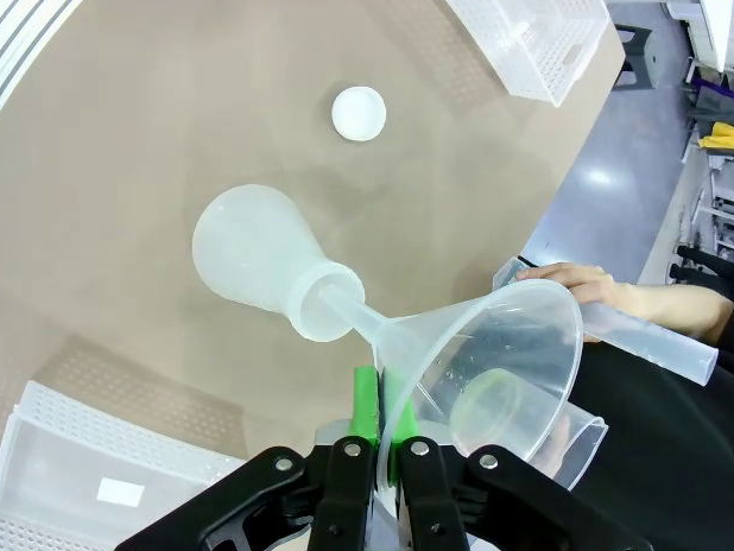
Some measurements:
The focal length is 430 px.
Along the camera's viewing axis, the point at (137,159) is 31.0 centimetres out.
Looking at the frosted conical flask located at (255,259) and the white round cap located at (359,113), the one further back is the white round cap.
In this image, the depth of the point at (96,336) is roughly 32.7 centimetres.
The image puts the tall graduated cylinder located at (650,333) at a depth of 34.4 centimetres.
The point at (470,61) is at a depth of 45.8 centimetres.
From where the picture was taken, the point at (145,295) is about 34.4 centimetres away.
